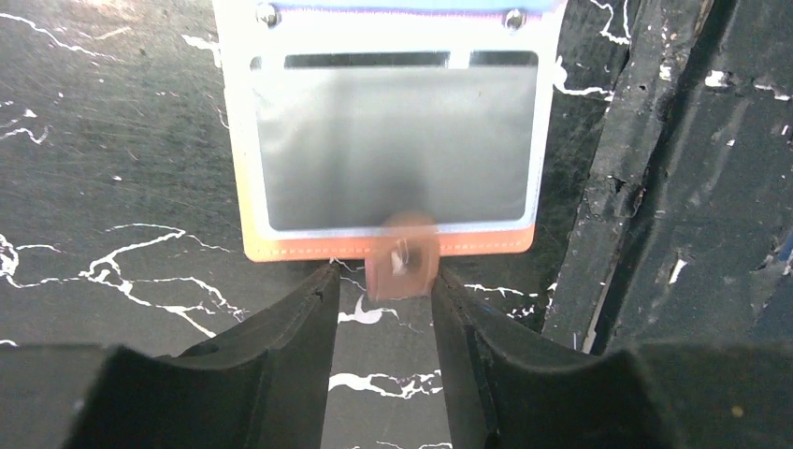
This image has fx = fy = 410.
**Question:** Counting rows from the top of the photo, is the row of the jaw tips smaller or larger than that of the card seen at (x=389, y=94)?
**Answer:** Larger.

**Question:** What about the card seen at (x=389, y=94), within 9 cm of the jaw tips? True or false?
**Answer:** True.

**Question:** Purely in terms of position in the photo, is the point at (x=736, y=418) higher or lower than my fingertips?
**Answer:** Lower.

